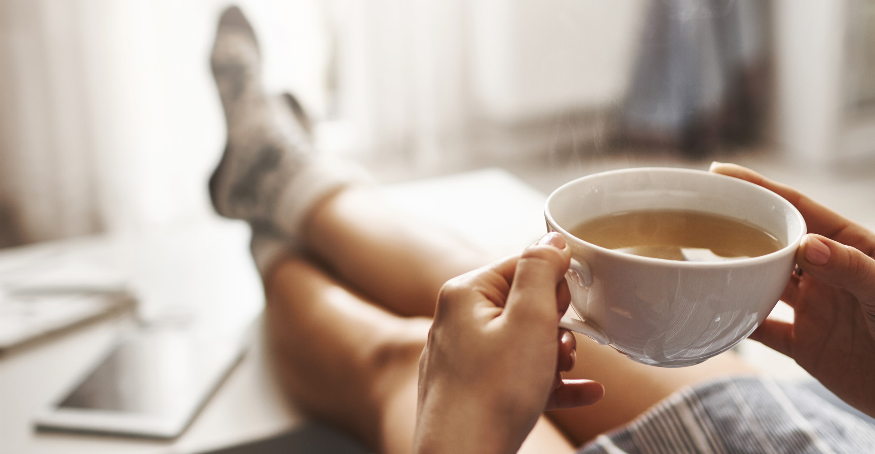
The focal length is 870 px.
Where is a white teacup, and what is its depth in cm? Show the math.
Pixel: (672, 286)
Edges: (572, 262), (791, 271)
Span in the image = √((791 − 572)² + (271 − 262)²) = 219 px
Real span ≈ 10.1 cm
Distance = focal length × real span / span in the image = 870 × 10.1 / 219 = 40.1 cm
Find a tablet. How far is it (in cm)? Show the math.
Pixel: (145, 385)
Edges: (38, 427), (241, 348)
Span in the image = √((241 − 38)² + (427 − 348)²) = 218 px
Real span ≈ 18.4 cm
Distance = focal length × real span / span in the image = 870 × 18.4 / 218 = 73.4 cm
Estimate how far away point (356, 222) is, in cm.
84.3
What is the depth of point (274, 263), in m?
0.850
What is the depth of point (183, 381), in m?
0.746
